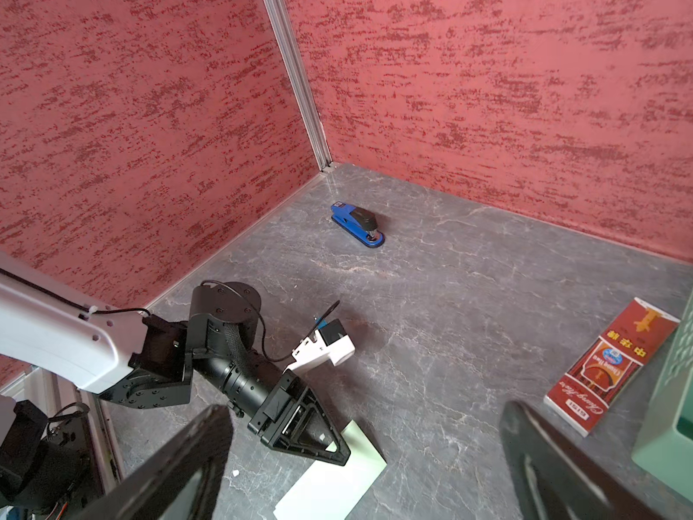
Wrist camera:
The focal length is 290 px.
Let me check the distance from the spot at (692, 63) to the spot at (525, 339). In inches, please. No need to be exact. Straight line: 14 inches.
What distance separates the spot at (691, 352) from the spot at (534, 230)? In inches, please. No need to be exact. Close to 11 inches.
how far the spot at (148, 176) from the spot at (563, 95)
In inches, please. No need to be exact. 30 inches or so.
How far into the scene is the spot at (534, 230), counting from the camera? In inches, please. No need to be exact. It's roughly 20 inches from the lens.
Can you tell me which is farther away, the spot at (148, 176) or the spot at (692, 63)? My answer is the spot at (148, 176).
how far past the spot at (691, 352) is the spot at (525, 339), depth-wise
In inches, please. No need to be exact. 4 inches, approximately.
